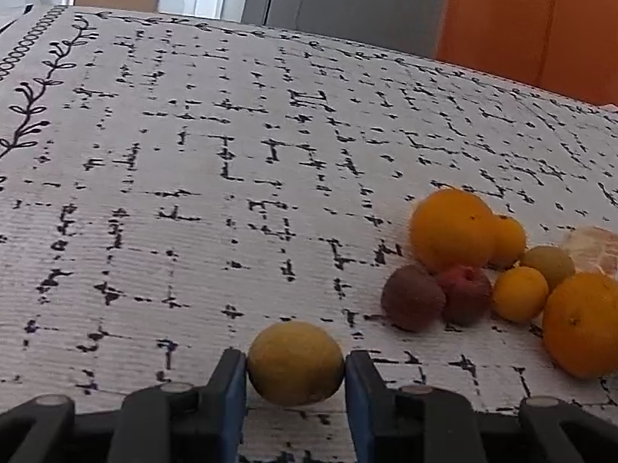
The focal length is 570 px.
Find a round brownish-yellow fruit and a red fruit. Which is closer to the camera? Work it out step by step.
Round brownish-yellow fruit: pixel (294, 358), depth ≈ 14.7 cm
Red fruit: pixel (468, 289), depth ≈ 21.5 cm
Compare the depths: 14.7 < 21.5
Answer: round brownish-yellow fruit
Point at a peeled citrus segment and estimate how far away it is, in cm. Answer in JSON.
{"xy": [596, 251], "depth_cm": 26.8}
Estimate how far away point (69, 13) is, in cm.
41.4
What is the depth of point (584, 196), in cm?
34.7
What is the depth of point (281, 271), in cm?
22.0
